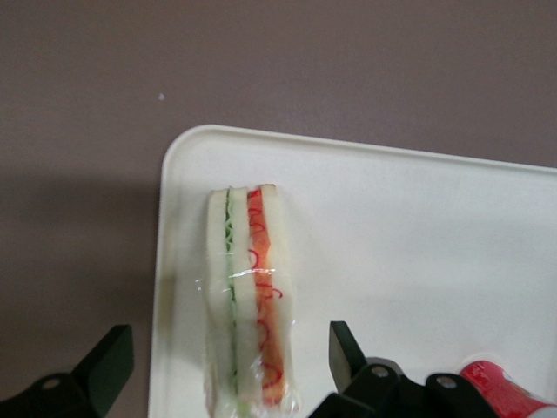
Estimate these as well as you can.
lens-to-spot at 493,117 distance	28cm
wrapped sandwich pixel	247,305
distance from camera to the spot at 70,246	24cm
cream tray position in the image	418,252
